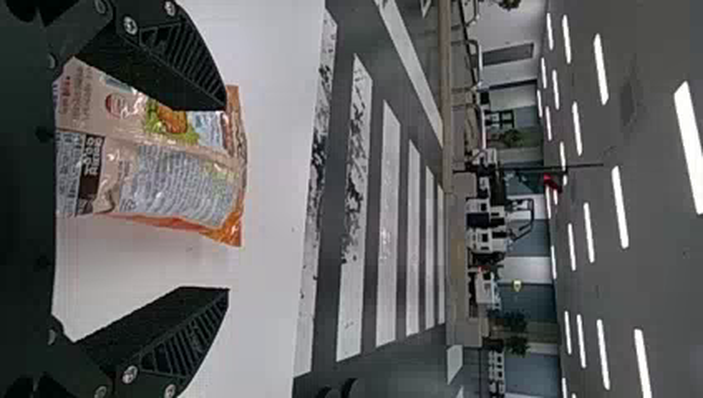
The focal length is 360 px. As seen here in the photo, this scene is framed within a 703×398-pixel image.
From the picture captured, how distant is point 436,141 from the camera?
6150mm

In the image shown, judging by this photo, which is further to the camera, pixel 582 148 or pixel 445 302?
pixel 582 148

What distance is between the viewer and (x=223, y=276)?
39.8 cm

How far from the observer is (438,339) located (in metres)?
5.334

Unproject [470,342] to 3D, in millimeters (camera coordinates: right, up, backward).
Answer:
(1892, -2435, -6015)

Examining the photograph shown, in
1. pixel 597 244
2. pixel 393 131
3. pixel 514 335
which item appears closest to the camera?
pixel 393 131

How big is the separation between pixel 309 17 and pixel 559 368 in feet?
48.953

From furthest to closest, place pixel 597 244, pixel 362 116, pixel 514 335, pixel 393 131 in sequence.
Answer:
1. pixel 514 335
2. pixel 597 244
3. pixel 393 131
4. pixel 362 116

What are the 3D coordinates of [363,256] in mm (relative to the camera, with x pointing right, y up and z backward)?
(52, -458, -2807)

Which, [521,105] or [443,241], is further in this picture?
[521,105]

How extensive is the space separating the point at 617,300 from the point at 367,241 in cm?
531.7

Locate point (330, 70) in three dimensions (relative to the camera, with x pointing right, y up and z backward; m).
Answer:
(-0.178, 0.858, -2.427)

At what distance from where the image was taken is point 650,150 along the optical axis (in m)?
4.286

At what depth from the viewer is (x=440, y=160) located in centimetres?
629.2

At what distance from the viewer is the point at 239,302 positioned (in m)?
0.421

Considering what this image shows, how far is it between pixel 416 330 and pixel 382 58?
301.7 cm

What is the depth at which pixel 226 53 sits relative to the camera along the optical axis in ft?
1.385

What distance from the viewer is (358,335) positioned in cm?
263.2

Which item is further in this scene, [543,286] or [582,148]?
[543,286]

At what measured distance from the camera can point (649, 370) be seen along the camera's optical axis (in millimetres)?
4684

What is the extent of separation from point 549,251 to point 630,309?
8813mm

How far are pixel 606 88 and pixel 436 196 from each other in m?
3.283

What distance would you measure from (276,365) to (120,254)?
10.67 inches
